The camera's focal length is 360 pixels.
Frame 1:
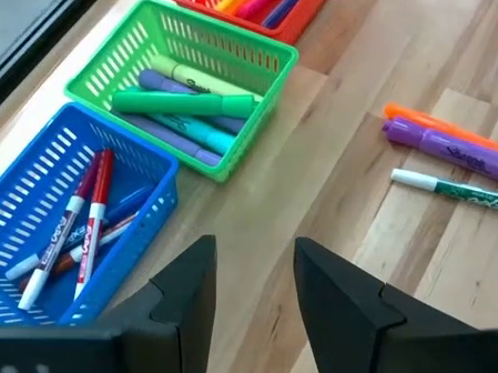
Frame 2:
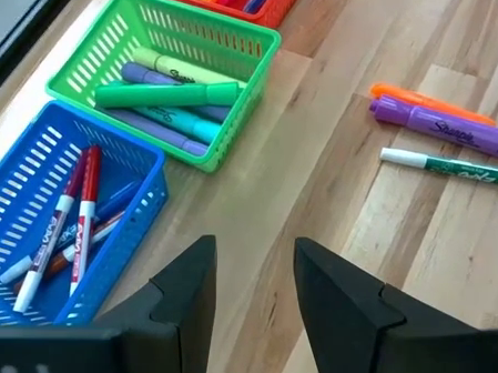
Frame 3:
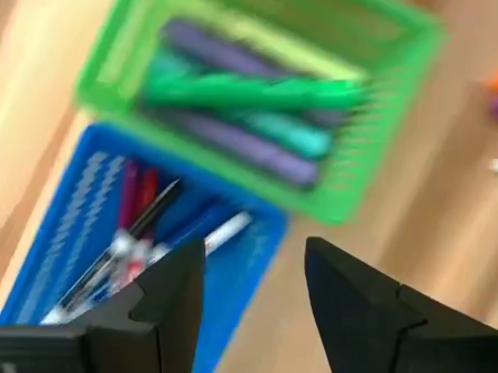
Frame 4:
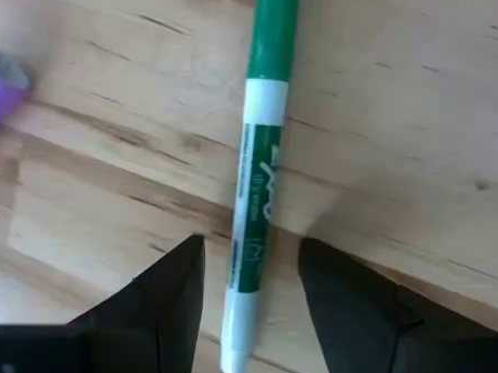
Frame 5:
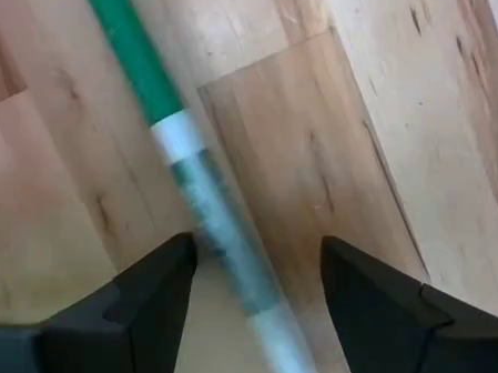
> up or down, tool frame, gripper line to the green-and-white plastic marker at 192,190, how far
Up: 25 mm
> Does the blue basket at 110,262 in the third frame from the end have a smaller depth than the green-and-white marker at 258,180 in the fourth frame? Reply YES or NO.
NO
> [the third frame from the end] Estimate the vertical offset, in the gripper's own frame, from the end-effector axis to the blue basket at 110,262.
Down: 60 mm
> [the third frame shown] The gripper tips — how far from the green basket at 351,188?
Approx. 92 mm
